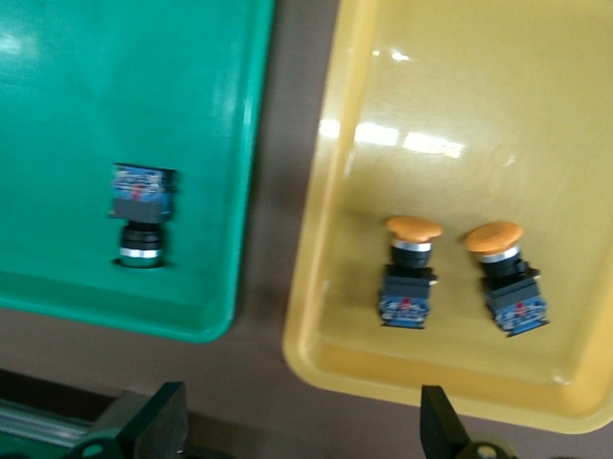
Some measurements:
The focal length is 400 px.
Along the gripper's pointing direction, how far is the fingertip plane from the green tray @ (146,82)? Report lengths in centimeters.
about 14.6 cm
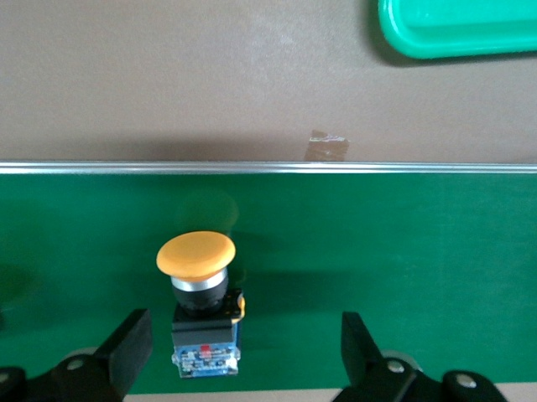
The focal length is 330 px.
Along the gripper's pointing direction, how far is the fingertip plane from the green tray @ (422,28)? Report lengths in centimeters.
about 6.5 cm
